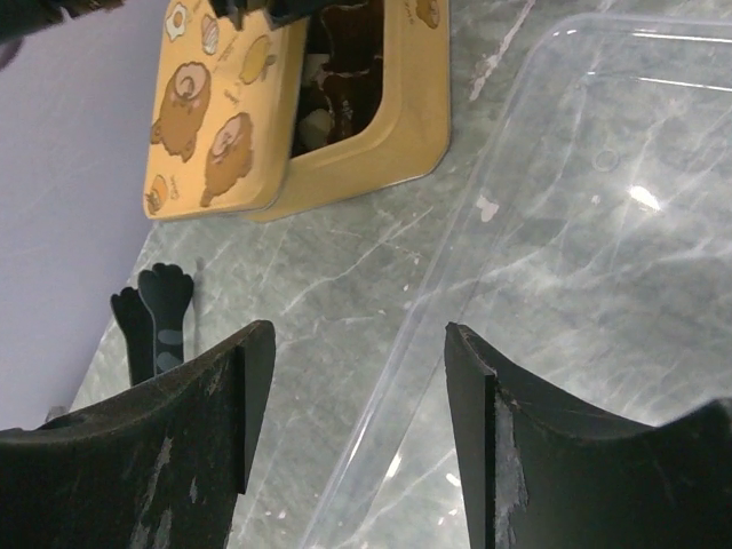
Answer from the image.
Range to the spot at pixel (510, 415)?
Approximately 3.1 inches.

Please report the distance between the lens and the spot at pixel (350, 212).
Approximately 12.5 inches.

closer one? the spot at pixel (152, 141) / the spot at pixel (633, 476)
The spot at pixel (633, 476).

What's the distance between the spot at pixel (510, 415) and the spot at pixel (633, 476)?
Approximately 1.3 inches.

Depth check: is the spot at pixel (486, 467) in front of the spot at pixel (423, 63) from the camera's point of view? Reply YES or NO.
YES.

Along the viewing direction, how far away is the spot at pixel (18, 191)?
Approximately 17.1 inches.

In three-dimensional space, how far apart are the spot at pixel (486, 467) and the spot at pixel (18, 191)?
Approximately 19.0 inches.

